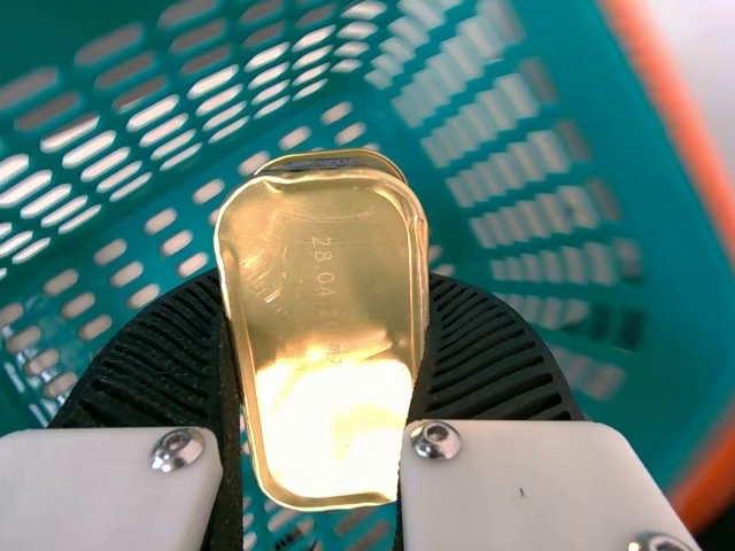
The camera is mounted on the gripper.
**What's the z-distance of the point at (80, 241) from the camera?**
285 mm

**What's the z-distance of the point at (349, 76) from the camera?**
307 mm

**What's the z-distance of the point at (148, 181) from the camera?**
273 mm

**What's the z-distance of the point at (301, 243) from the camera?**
102 mm

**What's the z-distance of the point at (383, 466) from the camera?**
115 mm

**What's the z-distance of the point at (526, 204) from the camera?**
273 mm

